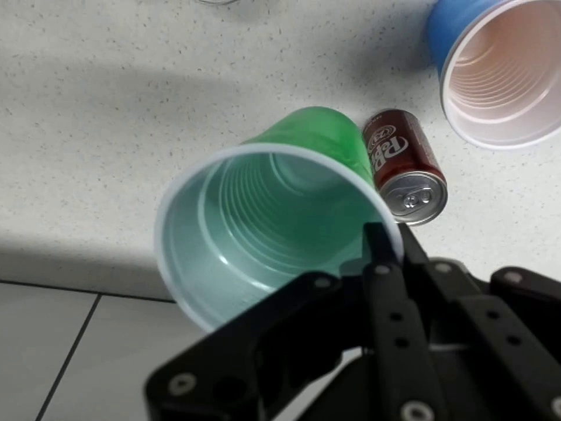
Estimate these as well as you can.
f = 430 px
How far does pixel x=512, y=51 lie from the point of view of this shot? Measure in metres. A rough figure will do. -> Roughly 0.31 m.
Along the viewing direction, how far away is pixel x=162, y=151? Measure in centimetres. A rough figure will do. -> Roughly 44 cm.
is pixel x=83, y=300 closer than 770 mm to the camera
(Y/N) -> Y.
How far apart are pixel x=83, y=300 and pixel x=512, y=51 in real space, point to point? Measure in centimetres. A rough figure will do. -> Roughly 55 cm.
